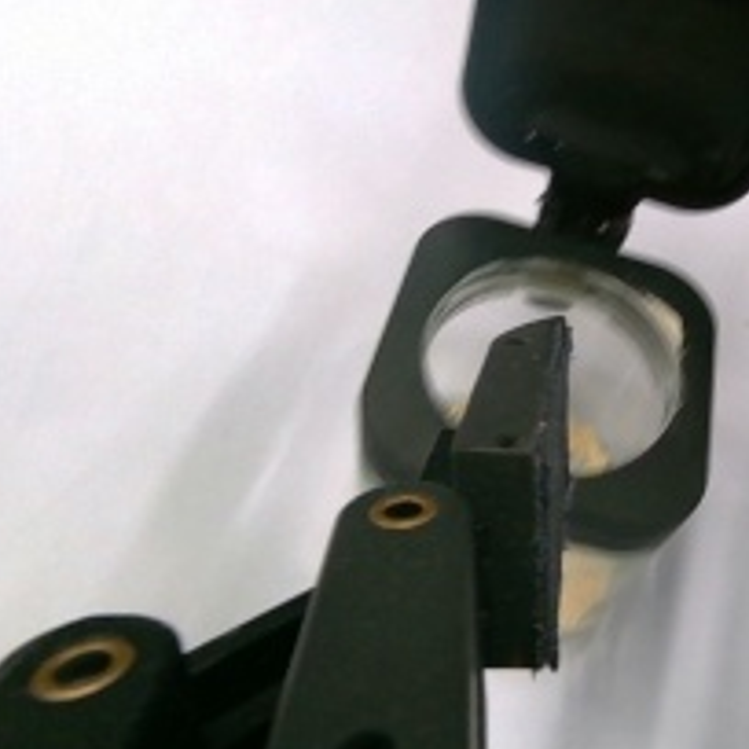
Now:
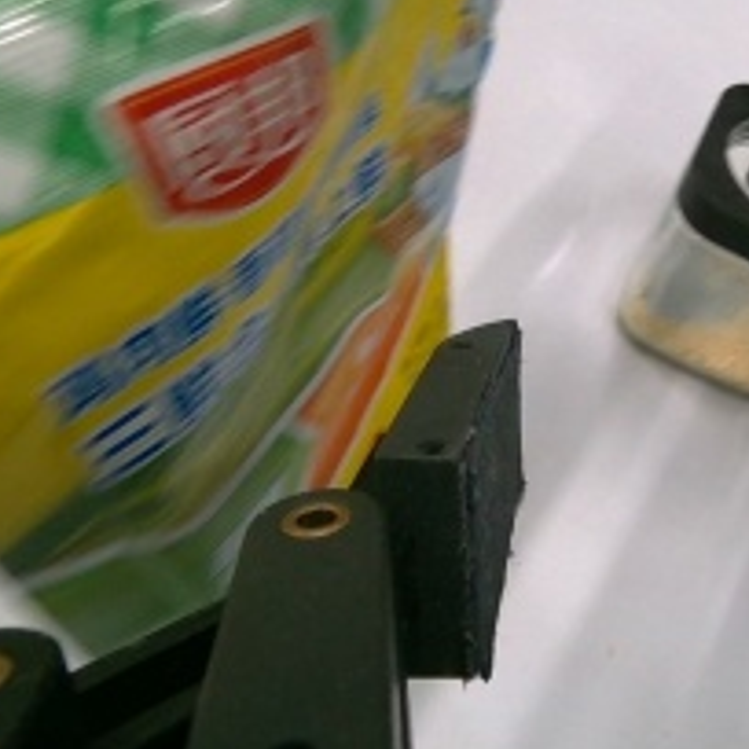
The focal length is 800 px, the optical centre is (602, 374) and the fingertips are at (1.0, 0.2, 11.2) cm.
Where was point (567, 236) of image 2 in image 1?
[279, 440]
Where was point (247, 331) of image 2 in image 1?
out of view
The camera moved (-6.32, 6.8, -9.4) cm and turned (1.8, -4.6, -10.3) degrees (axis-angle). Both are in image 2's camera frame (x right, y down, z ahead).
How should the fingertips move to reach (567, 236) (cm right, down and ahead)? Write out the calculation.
Match in image 1: (279, 440)
Lens distortion: small
Without the rotation = (279, 440) rotated by (-1.8, 4.6, 10.3) degrees = (342, 411)
Disparity in x = 342 - 567 = -225 px
Pixels from centre = 342 - 602 = -260 px
Depth = (focal length · move right - pixels from centre · move ahead) / disparity = (800 · (-6.32) - (-260) · (-9.4)) / (-225) = (-5056 - 2444) / (-225) = -7500 / (-225) = 33.3 cm
Right of the camera = (x - centre x) · depth / focal length = (567 - 602) · 33.3 / 800 = -1.5 cm
Down from the camera = (y - centre y) · depth / focal length = (236 - 374) · 33.3 / 800 = -5.7 cm
From the fingertips = (right, down, depth) - fingertips = (-1.5, -5.7, 33.3) - (1.0, 0.2, 11.2) = (-2.5, -5.9, 22.1) cm
Between the fingers? no
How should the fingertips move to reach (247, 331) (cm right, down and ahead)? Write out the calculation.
Match in image 1: out of view, so can't triangulate
Depth ≈ 9.9 cm
Right of the camera = (x - centre x) · depth / focal length = (247 - 602) · 9.9 / 800 = -4.4 cm
Down from the camera = (y - centre y) · depth / focal length = (331 - 374) · 9.9 / 800 = -0.5 cm
From the fingertips = (right, down, depth) - fingertips = (-4.4, -0.5, 9.9) - (1.0, 0.2, 11.2) = (-5.4, -0.7, -1.3) cm
Between the fingers? no
